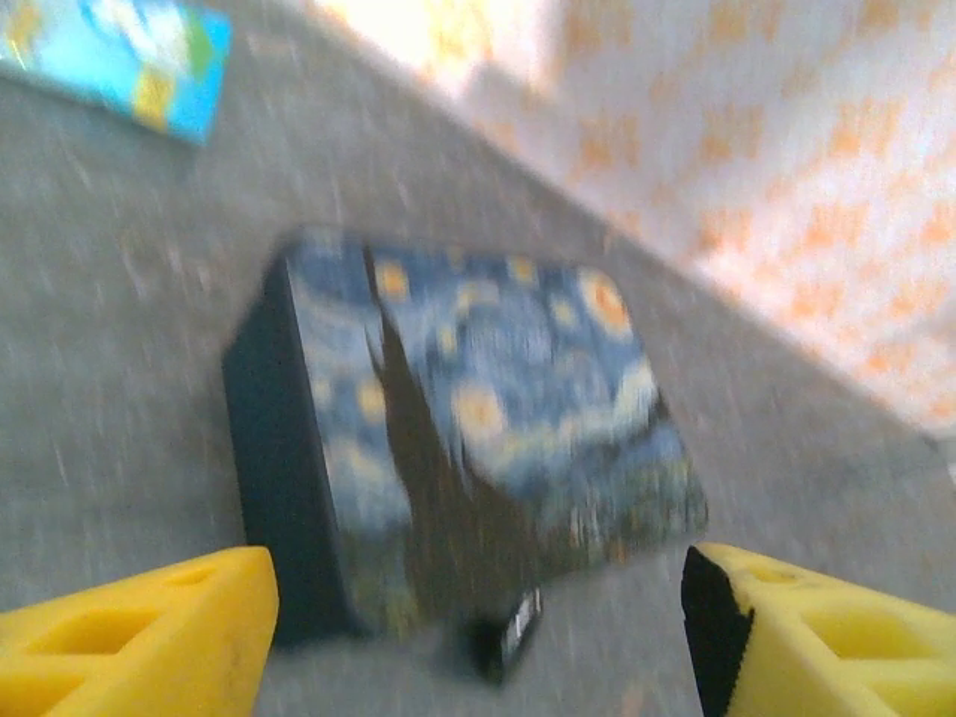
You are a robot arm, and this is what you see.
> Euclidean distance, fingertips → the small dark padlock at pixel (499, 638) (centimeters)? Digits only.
16.4
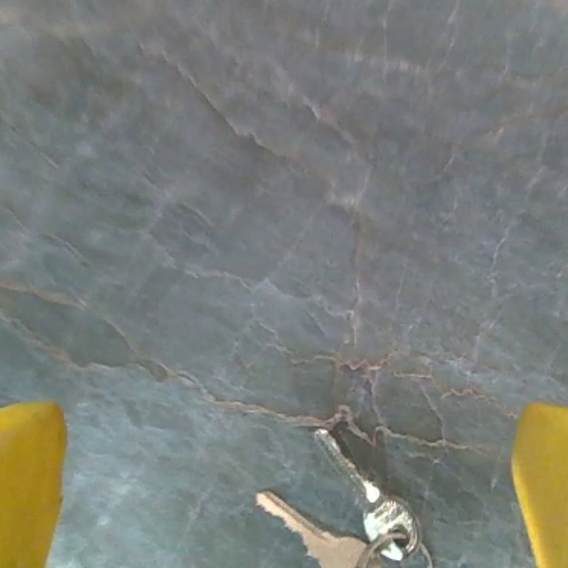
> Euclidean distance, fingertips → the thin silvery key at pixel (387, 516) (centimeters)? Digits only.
9.3
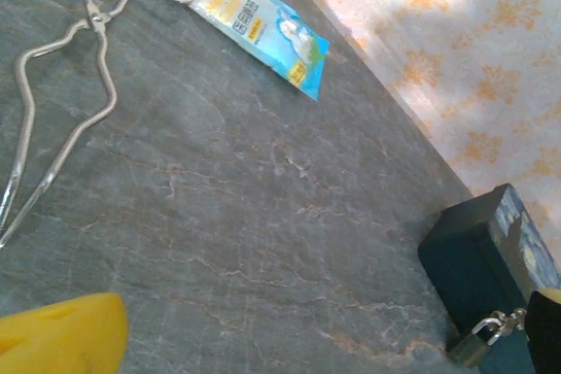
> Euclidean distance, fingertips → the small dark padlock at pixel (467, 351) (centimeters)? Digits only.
31.1
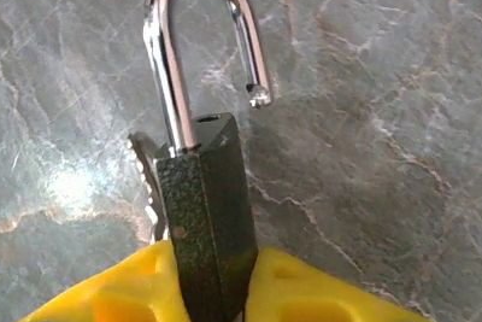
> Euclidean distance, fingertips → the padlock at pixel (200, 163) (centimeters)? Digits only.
3.3
